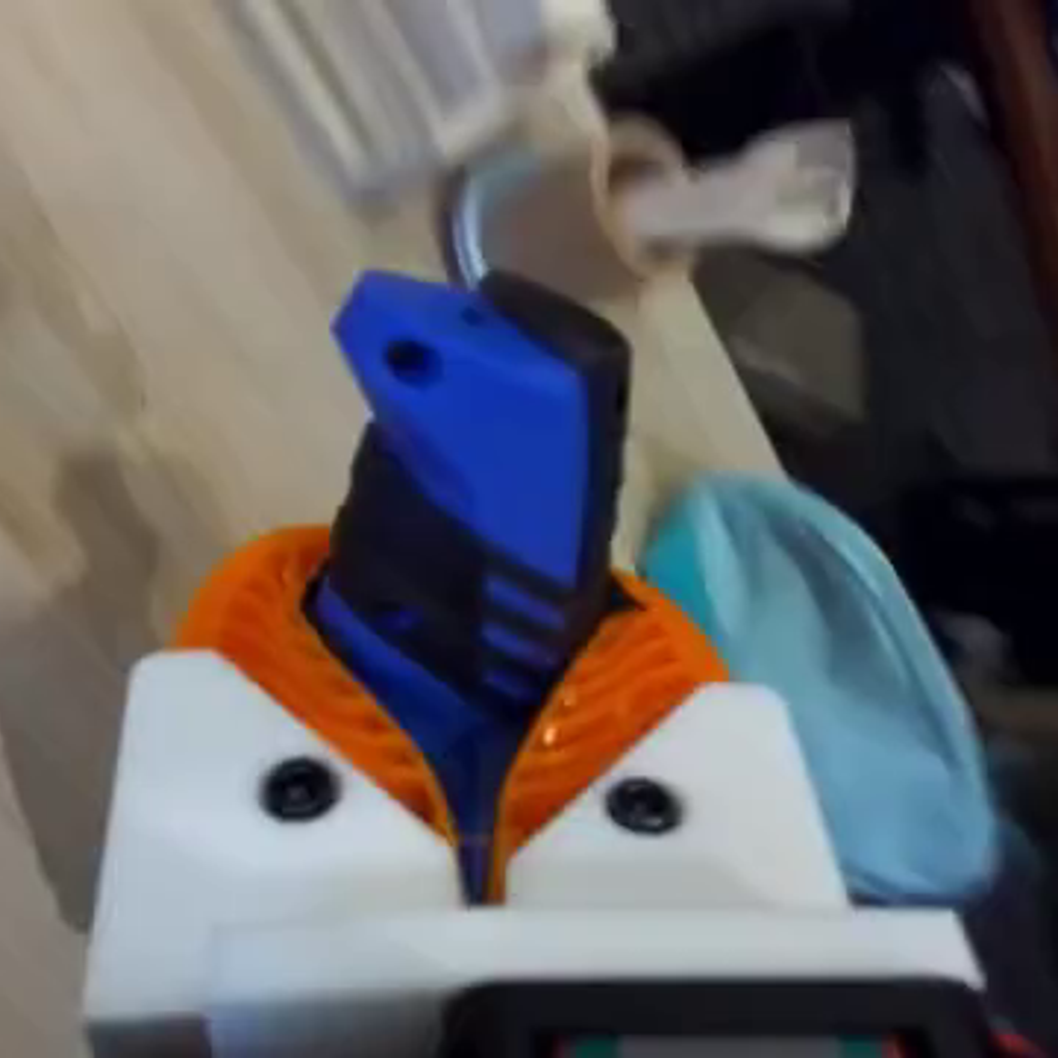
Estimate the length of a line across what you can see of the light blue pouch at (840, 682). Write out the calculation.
Real size ≈ 21.7 cm
Edge pixels: (709, 479), (976, 891)
Size in the image = √((976 − 709)² + (891 − 479)²) = 491 px
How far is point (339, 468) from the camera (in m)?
0.356
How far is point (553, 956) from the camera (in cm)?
11.0
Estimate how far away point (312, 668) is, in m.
0.139
